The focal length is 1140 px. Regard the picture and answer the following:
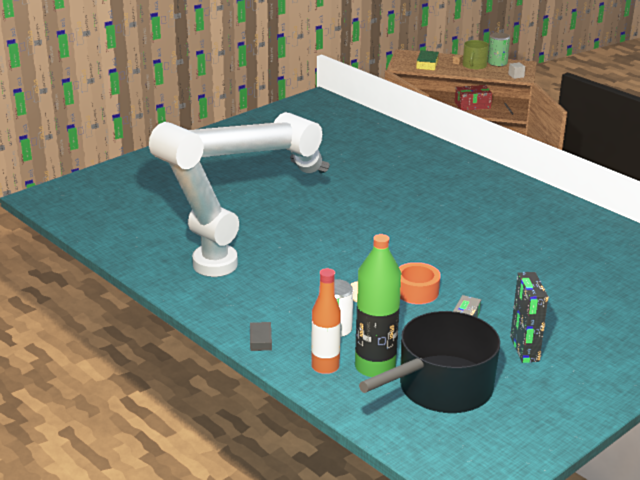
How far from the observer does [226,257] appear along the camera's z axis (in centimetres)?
273.6

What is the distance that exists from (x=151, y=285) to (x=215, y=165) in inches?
25.28

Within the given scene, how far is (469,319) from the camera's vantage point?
239.7 cm

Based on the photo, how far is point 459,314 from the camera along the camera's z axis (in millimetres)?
2401

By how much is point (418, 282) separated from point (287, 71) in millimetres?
2925

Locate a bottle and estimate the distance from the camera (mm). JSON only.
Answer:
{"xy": [326, 326], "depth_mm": 2342}

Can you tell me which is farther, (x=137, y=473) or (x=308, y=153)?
(x=137, y=473)

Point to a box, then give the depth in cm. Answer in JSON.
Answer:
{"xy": [528, 317], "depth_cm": 238.5}

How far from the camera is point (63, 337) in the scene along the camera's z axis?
405.1 cm

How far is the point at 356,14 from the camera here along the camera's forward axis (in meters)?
5.55

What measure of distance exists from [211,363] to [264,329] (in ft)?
4.82

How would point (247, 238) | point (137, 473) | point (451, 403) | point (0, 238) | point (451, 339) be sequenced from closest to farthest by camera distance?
1. point (451, 403)
2. point (451, 339)
3. point (247, 238)
4. point (137, 473)
5. point (0, 238)

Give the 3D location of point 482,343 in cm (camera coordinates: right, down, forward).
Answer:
(34.0, 21.7, 239.6)

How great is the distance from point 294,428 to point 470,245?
1.07 meters

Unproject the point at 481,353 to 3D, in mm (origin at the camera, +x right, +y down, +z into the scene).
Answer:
(340, 239, 2408)

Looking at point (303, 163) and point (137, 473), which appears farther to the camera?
point (137, 473)

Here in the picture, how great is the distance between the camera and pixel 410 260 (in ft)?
9.20

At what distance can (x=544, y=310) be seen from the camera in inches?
93.73

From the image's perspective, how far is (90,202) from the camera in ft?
9.97
